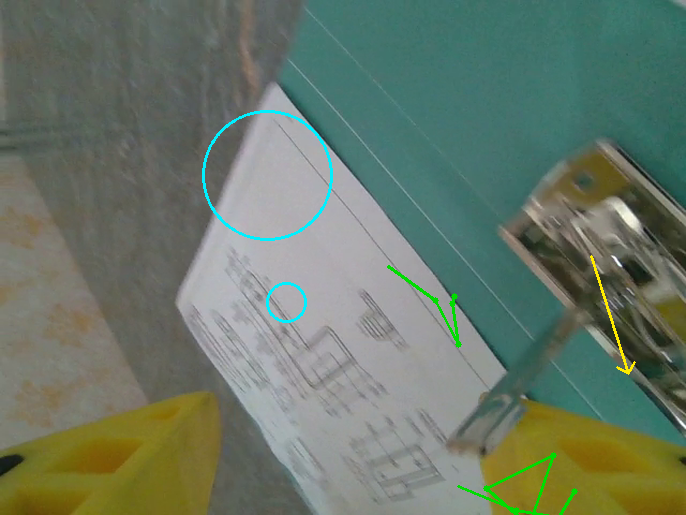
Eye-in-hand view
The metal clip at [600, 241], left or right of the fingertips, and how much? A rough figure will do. 0.07m right
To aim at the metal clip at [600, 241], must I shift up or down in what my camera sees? Up
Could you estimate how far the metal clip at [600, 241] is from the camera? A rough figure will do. 0.11m
